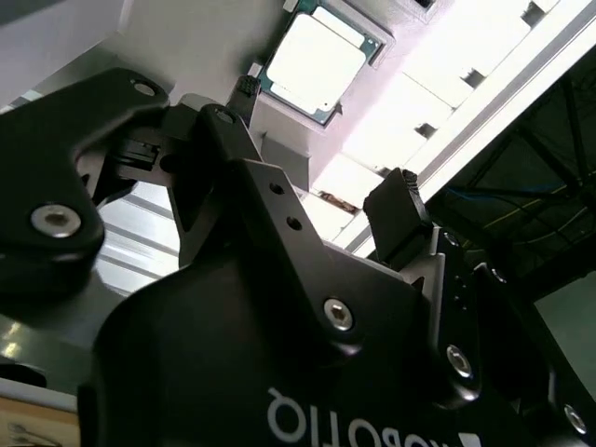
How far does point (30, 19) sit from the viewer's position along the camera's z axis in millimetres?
113

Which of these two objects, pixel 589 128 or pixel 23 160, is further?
pixel 589 128

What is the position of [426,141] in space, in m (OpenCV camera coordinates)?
(0.088, -0.055, 0.248)

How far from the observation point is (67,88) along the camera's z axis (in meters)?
0.088

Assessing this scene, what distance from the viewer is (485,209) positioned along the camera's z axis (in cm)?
130.2

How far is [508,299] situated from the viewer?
0.363 feet

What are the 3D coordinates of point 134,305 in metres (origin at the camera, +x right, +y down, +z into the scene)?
(-0.027, 0.014, 0.062)

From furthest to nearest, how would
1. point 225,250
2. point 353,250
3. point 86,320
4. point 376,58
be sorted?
point 353,250 > point 376,58 > point 225,250 > point 86,320

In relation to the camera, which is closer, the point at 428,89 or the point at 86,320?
the point at 86,320

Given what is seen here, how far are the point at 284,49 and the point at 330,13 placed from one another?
0.029 metres

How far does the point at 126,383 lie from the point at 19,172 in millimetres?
41

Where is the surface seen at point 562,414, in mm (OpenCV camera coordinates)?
(62, 45, 85)

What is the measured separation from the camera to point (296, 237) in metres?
0.081

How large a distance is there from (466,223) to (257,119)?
1.267m

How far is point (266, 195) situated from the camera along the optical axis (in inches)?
3.42

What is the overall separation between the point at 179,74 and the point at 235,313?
0.609ft

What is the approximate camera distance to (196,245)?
10.5 cm

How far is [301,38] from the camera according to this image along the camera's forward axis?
0.192 m

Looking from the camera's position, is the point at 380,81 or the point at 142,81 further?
the point at 380,81

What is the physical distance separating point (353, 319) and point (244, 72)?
179 mm

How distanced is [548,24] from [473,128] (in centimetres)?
6.6

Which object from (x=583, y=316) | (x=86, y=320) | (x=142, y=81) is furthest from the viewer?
(x=583, y=316)

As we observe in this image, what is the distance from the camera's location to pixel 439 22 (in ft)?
0.649
